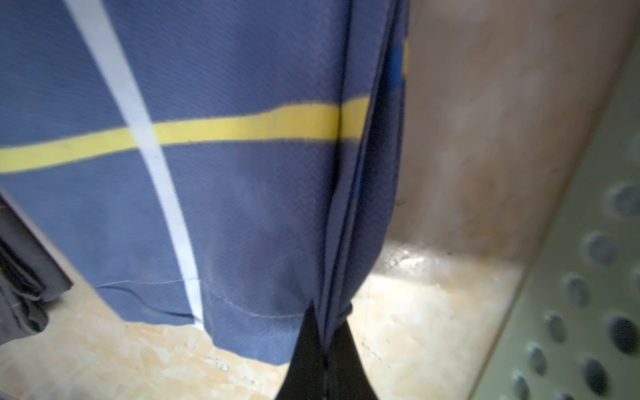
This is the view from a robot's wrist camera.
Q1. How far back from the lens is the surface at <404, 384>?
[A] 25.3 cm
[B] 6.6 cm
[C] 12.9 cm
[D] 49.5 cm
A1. C

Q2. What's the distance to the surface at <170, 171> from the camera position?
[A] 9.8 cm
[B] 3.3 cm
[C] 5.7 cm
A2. A

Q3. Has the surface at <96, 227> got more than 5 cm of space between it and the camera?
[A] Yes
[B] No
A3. A

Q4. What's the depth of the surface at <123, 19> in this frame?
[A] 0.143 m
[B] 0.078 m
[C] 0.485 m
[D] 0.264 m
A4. B

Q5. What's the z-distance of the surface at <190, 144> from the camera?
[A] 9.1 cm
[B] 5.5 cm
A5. A

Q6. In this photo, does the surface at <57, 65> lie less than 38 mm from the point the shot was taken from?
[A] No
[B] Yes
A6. A

